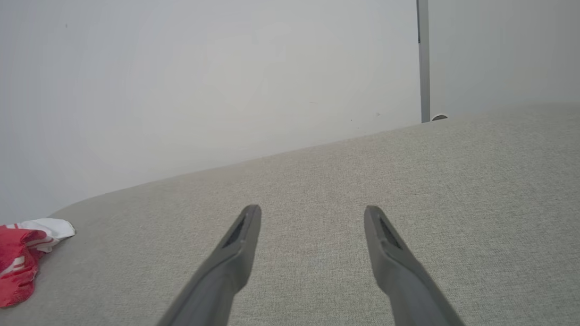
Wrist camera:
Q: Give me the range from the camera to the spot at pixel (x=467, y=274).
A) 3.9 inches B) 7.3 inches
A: B)
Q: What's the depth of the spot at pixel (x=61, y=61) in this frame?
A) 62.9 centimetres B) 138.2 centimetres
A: A)
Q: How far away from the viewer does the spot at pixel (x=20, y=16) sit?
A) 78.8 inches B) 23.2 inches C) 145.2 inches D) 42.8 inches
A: B)
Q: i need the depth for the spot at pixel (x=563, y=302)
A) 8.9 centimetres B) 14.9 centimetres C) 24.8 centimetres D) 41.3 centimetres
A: B)
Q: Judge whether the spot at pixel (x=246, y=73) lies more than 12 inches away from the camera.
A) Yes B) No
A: A)
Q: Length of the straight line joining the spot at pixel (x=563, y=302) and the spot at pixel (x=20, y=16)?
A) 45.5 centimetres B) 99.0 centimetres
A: B)
